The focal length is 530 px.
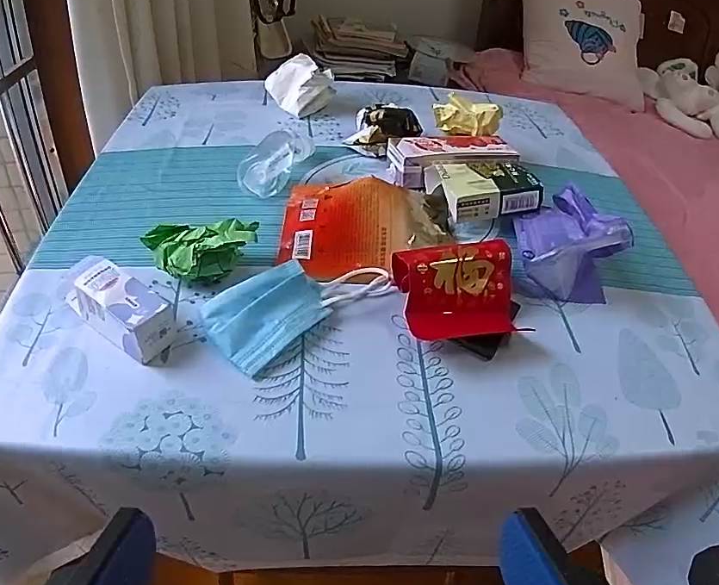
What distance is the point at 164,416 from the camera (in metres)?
0.320

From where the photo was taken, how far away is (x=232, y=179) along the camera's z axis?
54.1 cm

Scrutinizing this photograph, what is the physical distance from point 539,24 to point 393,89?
78.4cm

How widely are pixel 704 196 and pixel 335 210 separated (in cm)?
93.7

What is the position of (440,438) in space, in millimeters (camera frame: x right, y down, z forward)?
(52, 90, 322)

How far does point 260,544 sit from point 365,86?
2.167 feet

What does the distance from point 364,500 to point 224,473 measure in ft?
0.310

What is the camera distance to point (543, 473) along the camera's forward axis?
0.319 metres

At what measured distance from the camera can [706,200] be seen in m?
0.950

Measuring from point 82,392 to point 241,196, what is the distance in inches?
10.24

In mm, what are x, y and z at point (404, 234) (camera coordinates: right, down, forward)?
(39, -50, 454)

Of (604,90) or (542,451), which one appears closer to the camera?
(542,451)

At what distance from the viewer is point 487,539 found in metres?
0.390

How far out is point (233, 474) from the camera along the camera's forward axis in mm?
303

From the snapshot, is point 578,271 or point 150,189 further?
point 150,189

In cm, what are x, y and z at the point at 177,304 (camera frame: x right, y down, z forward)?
(-14.2, 0.7, 39.9)

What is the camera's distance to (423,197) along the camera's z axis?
0.496m

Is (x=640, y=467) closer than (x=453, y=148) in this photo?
Yes

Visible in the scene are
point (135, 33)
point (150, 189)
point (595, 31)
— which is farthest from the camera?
point (595, 31)

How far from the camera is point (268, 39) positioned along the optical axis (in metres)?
1.184

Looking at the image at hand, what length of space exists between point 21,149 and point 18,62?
16.4 cm

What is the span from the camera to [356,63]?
4.309 feet

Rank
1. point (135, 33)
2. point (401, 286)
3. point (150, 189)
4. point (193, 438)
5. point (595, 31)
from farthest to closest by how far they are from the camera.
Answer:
point (595, 31), point (135, 33), point (150, 189), point (401, 286), point (193, 438)
